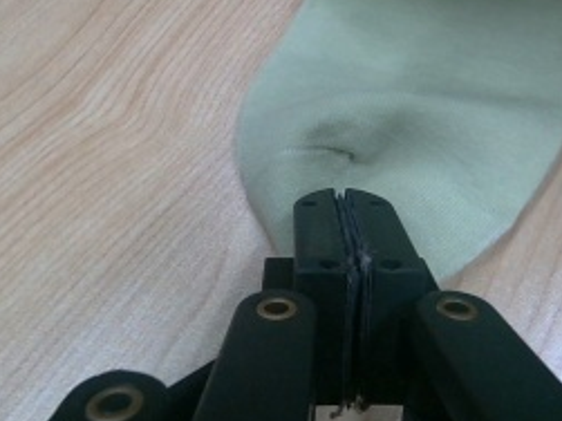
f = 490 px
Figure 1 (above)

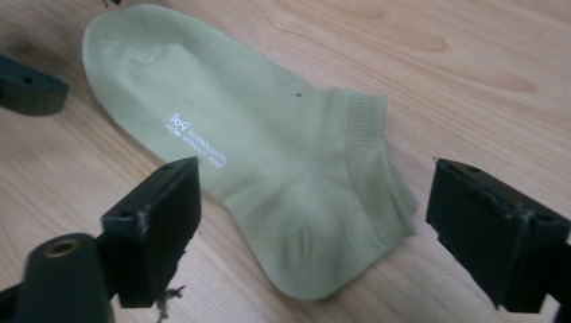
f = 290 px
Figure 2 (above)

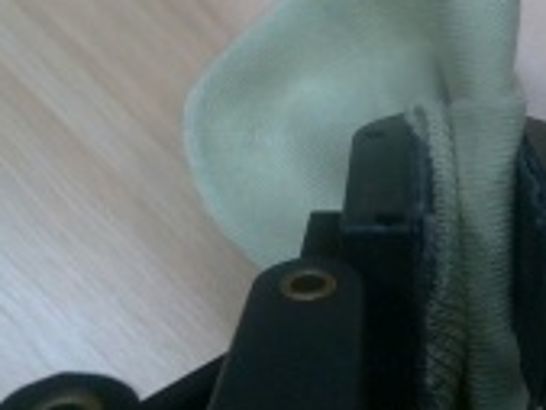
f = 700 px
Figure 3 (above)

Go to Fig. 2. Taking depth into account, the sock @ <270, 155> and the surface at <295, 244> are 46 millimeters apart.
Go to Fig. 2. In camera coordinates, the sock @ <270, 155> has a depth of 150 millimeters.
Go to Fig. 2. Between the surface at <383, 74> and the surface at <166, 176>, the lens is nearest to the surface at <166, 176>.
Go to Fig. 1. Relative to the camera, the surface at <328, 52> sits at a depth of 129 millimeters.
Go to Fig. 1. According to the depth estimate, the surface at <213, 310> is 111 millimeters from the camera.
